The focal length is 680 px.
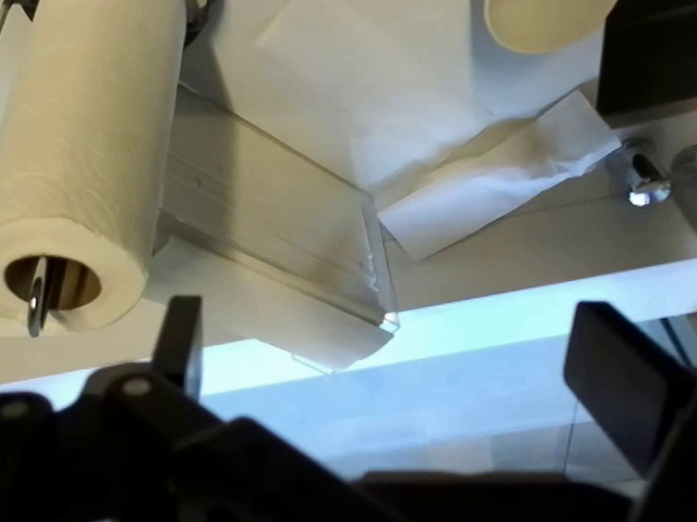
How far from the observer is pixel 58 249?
11.40 inches

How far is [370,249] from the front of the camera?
688mm

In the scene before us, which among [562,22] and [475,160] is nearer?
[562,22]

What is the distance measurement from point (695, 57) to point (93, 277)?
28.89 inches

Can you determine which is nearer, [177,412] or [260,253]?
[177,412]

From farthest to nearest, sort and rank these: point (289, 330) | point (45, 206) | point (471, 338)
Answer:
1. point (471, 338)
2. point (289, 330)
3. point (45, 206)

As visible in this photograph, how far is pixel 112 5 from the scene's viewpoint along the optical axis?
0.40 m

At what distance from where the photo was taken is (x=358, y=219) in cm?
71.0

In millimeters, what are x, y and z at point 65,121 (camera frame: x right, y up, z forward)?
(-139, 69, 320)

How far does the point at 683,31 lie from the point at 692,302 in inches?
12.10

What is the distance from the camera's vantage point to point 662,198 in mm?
740

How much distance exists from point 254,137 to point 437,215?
217 millimetres

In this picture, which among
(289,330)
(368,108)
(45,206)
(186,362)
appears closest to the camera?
(186,362)

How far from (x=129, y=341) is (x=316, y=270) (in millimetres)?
305

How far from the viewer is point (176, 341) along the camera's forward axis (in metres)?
0.13

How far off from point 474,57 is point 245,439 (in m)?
0.59

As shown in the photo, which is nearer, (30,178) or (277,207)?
(30,178)

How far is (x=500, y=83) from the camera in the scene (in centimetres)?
65.8

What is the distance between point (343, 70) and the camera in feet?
2.04

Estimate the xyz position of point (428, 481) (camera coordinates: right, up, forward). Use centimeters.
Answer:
(1.1, -3.1, 9.8)

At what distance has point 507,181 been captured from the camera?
2.334ft

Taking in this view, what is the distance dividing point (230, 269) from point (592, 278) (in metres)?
0.41

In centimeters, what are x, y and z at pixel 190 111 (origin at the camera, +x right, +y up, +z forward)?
(-14.1, 13.4, 59.4)
